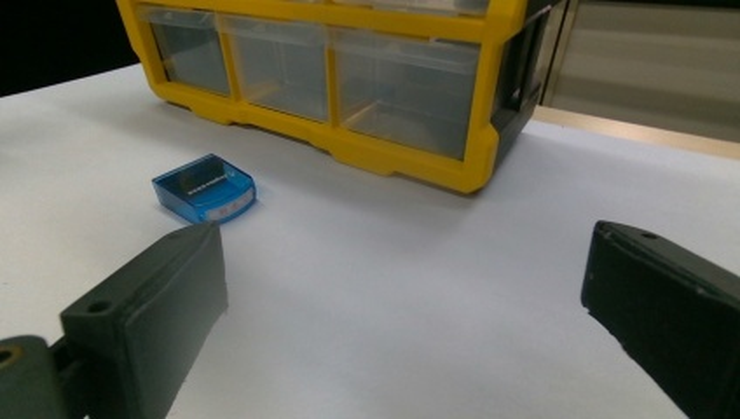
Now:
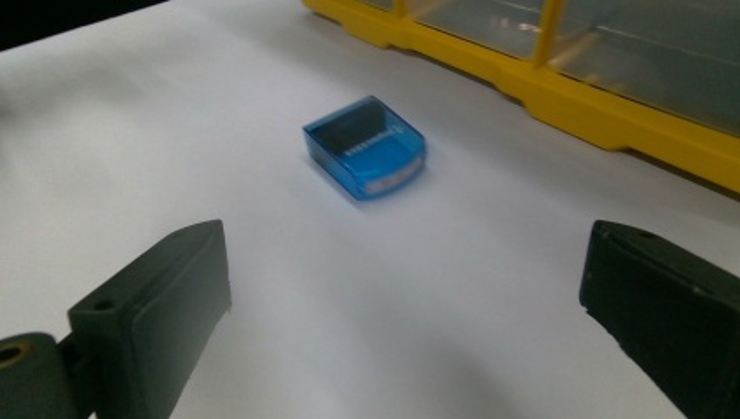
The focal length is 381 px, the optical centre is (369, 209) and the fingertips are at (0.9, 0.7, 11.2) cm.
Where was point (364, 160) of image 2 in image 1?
[203, 196]
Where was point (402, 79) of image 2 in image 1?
[240, 144]
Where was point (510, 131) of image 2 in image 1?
[321, 172]
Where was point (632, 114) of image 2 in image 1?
[394, 150]
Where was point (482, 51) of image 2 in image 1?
[297, 120]
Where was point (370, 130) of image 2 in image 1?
[209, 176]
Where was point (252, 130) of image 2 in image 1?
[104, 190]
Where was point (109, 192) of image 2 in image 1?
out of view
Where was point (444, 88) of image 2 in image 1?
[274, 148]
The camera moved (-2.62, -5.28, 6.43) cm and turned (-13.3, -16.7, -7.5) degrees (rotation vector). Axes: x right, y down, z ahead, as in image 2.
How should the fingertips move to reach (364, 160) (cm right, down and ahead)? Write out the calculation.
Same point in image 1: (203, 196)
Lens distortion: small
With the camera's turn undone = (203, 196) rotated by (13.3, 16.7, 7.5) degrees = (328, 95)
Shift in y = 95 - 160 = -65 px
Pixels from centre = 95 - 209 = -114 px
Depth = (focal length * move down - pixels from centre * move ahead) / shift = (381 * (-5.28) - (-114) * 6.43) / (-65) = (-2011.68 - (-733.02)) / (-65) = -1278.66 / (-65) = 19.7 cm
Right of the camera = (x - centre x) * depth / focal length = (364 - 369) * 19.7 / 381 = -0.3 cm
Down from the camera = (y - centre y) * depth / focal length = (160 - 209) * 19.7 / 381 = -2.5 cm
Offset = (right, down, depth) - fingertips = (-0.3, -2.5, 19.7) - (0.9, 0.7, 11.2) = (-1.2, -3.2, 8.5) cm
If I closed now, would that point be between the fingertips? no
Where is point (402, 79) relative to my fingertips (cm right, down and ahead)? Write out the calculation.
Same point in image 1: (240, 144)
Lens distortion: small
With the camera's turn undone = (240, 144) rotated by (13.3, 16.7, 7.5) degrees = (366, 43)
Shift in x = 366 - 402 = -36 px
Pixels from centre = 366 - 369 = -3 px
Depth = (focal length * move right - pixels from centre * move ahead) / shift = (381 * (-2.62) - (-3) * 6.43) / (-36) = (-998.22 - (-19.29)) / (-36) = -978.93 / (-36) = 27.2 cm
Right of the camera = (x - centre x) * depth / focal length = (402 - 369) * 27.2 / 381 = 2.4 cm
Down from the camera = (y - centre y) * depth / focal length = (79 - 209) * 27.2 / 381 = -9.3 cm
Offset = (right, down, depth) - fingertips = (2.4, -9.3, 27.2) - (0.9, 0.7, 11.2) = (1.5, -10.0, 16.0) cm
If I closed now, would that point be between the fingertips? no
